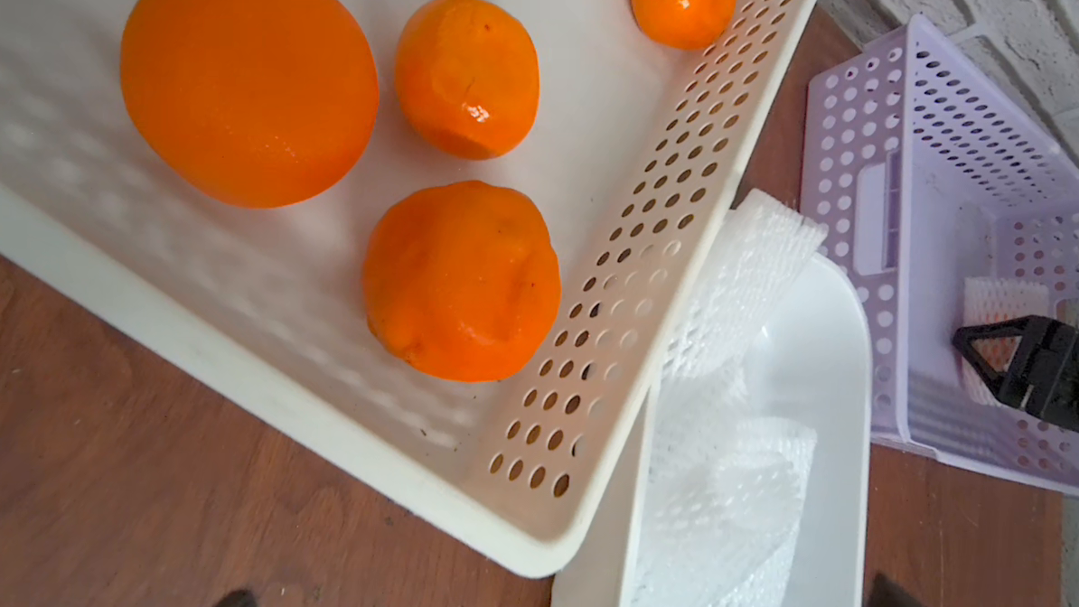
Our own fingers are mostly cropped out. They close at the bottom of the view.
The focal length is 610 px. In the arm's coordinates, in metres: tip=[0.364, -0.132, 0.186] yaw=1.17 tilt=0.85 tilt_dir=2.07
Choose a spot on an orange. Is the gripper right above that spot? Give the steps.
Orange: pixel (251, 94)
Going straight down, the gripper lands at: (308, 466)
Offset right in the image ≈ -0.035 m
Offset up in the image ≈ 0.111 m
Image right, in the arm's axes = (cos(yaw), sin(yaw)) = (cos(1.17), sin(1.17)) = (0.390, 0.921)
Image up, in the arm's axes = (-sin(yaw), cos(yaw)) = (-0.921, 0.390)
Move = offset right × image right + offset up × image up = -0.035 × (0.390, 0.921) + 0.111 × (-0.921, 0.390) = (-0.116, 0.011) m
Goal = tip + move = (0.364, -0.132) + (-0.116, 0.011) = (0.248, -0.121) m
Distance to move = √((-0.116)² + 0.011²) = 0.117 m
Lined up (within 0.02 m)? 0.117 ≥ 0.02, so no
